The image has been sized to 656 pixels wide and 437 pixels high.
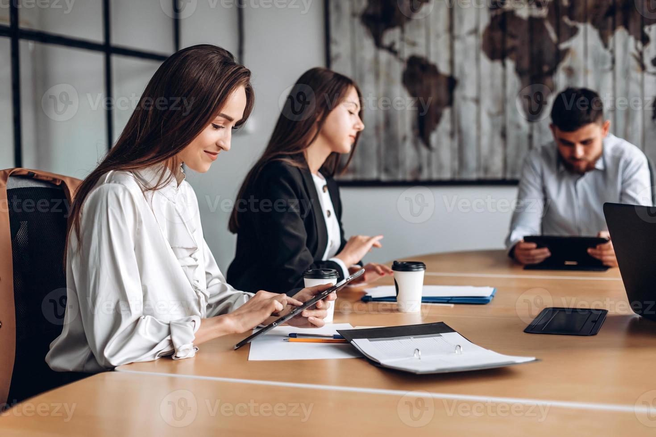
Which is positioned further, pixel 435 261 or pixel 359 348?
pixel 435 261

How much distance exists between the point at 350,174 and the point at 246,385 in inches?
114

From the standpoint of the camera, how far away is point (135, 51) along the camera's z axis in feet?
12.0

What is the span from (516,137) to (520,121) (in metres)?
0.09

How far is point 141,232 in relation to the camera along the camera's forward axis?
1.22 m

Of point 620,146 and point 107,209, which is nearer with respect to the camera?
point 107,209

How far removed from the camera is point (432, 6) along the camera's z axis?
3.55 m

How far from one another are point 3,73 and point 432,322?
2463 millimetres

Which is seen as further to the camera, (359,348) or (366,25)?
(366,25)

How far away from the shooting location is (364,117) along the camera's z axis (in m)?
3.76

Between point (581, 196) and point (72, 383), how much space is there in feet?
7.90

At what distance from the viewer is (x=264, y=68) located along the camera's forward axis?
3971 millimetres

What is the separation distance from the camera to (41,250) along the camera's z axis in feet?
4.64

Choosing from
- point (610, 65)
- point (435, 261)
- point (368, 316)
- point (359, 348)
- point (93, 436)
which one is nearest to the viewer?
point (93, 436)

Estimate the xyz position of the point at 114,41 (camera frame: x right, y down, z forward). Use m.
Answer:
(-1.23, -1.02, 3.50)

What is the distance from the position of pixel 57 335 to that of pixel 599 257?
1748 millimetres

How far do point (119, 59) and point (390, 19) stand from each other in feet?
5.29

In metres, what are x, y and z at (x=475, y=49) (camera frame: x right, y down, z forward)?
(0.85, -0.97, 3.51)

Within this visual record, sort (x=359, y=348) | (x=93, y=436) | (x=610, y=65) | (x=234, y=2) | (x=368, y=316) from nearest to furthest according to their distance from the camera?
(x=93, y=436) < (x=359, y=348) < (x=368, y=316) < (x=610, y=65) < (x=234, y=2)

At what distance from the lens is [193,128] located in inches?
51.2

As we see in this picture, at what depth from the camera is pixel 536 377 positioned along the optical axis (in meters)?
0.98

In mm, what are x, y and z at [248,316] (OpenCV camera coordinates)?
(-157, 195, 1208)

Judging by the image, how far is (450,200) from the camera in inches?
143
